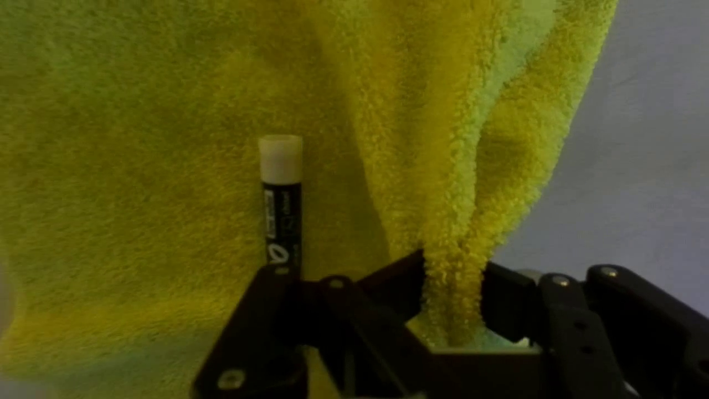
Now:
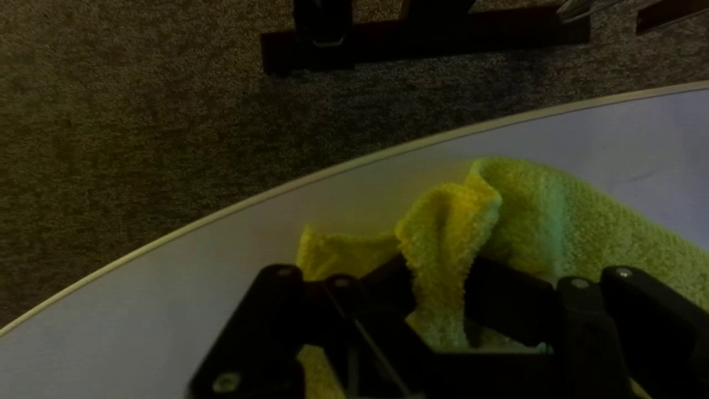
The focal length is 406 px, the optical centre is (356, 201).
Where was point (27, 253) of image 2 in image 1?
out of view
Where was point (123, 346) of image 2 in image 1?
out of view
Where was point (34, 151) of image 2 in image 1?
out of view
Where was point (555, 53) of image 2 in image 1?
out of view
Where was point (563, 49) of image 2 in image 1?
out of view
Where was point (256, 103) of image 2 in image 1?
out of view
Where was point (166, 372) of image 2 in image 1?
out of view
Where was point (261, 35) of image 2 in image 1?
out of view
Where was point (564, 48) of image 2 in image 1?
out of view
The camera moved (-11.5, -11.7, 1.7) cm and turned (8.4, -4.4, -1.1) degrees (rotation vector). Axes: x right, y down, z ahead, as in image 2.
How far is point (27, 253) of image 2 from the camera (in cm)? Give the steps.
Match in image 1: out of view, so can't triangulate
Depth by eye ≈ 102.9 cm
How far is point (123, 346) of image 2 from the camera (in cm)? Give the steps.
Match in image 1: out of view, so can't triangulate
Depth by eye ≈ 17.7 cm
